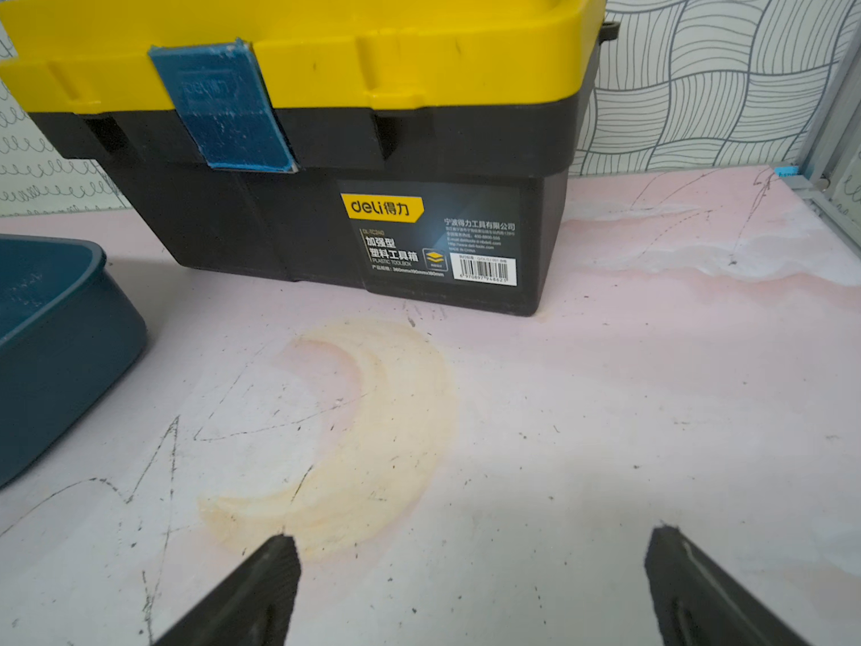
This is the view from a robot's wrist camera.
From the fingertips, how far forward (along the gripper axis) is the yellow-and-black toolbox seen at 306,147? Use cm. A rough figure will do.
Approx. 16 cm.

Please report the distance between the lens and the box seen at 16,353. Use cm. A rough figure will do.
Approx. 20 cm.

Camera view: the yellow-and-black toolbox seen at 306,147 left or right of the gripper?
Left.

what's the side-to-side gap from the fingers to the box seen at 16,353
Use cm. A rough figure will do.
24 cm left.

